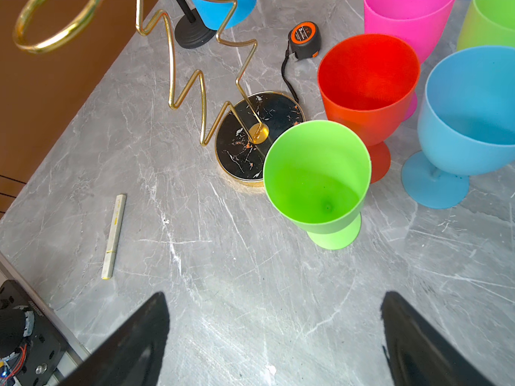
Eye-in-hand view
To be in line with the tape measure at (305, 35), the fingertips should slide 4.6 centimeters to the right.
Along the tool axis, the tape measure at (305, 35) sits beyond the tool tip by 42.3 centimeters.
